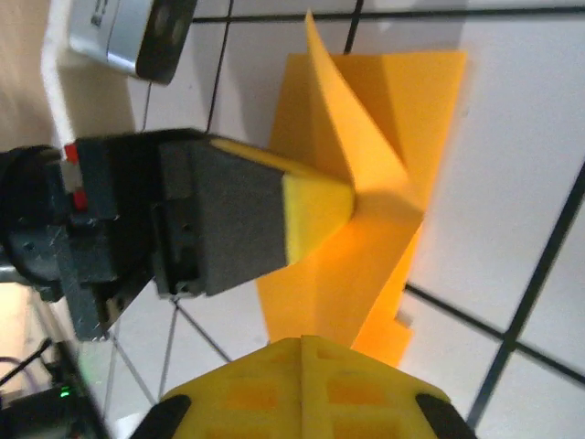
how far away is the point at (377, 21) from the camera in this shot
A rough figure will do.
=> Approximately 15 cm
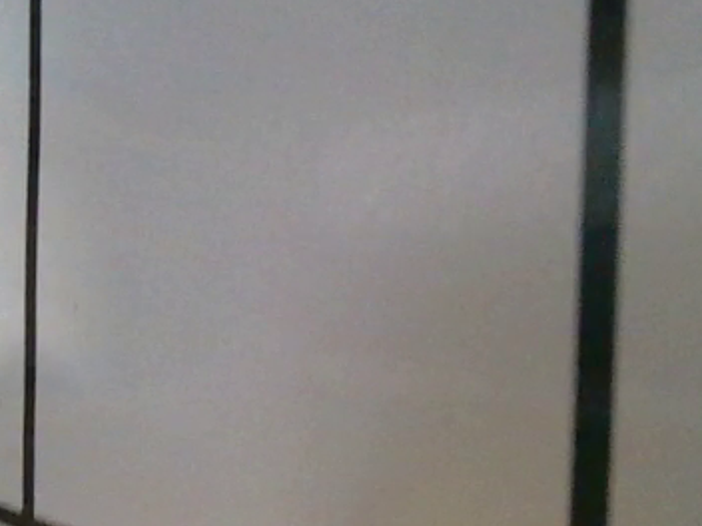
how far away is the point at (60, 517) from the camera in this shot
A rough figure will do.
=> Approximately 13 cm
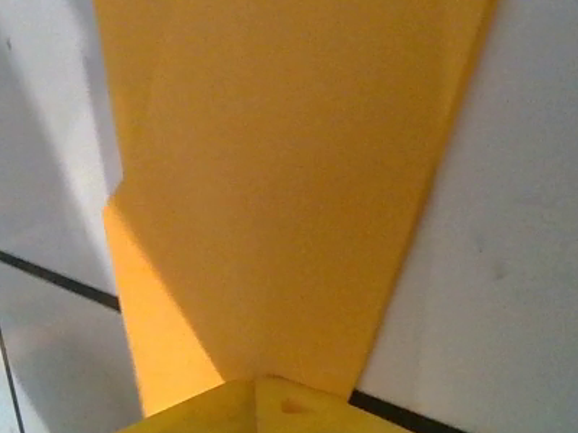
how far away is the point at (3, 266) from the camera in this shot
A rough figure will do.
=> Approximately 16 cm
